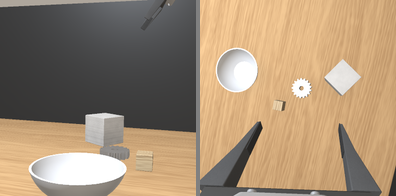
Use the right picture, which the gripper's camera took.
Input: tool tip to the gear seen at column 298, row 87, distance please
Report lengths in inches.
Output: 10 in.
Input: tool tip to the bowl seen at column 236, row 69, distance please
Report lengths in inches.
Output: 14 in.
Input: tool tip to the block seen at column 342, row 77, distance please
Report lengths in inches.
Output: 8 in.
